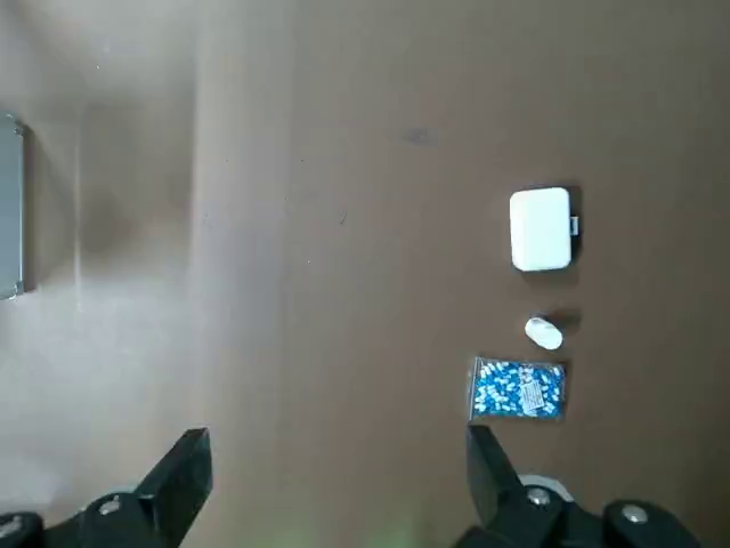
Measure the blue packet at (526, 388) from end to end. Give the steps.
True size ~ 13.6 cm
Edge pixels: (471, 388), (564, 388)
Size in pixels = 564 - 471 = 93 px
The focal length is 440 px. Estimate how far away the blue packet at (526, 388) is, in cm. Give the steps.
Depth = focal length * true size / size in pixels = 440 * 13.6 / 93 = 64.3 cm
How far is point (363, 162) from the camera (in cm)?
61.0
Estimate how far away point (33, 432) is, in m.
0.67
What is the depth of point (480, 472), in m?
0.12
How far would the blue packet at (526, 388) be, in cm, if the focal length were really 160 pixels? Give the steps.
Depth = focal length * true size / size in pixels = 160 * 13.6 / 93 = 23.4 cm
